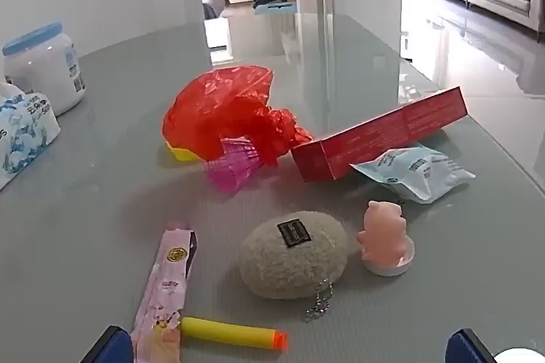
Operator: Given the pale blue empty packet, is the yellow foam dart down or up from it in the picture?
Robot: down
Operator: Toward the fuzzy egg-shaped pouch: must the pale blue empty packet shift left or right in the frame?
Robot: left
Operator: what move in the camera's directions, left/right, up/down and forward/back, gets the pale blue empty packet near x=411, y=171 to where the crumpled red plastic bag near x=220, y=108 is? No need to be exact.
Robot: left: 6 inches, up: 2 inches, back: 1 inch
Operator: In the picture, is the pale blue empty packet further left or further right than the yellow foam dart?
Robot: right
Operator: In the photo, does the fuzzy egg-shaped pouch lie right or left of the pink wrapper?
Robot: right
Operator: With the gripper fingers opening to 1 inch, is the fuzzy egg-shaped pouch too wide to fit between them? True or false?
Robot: true
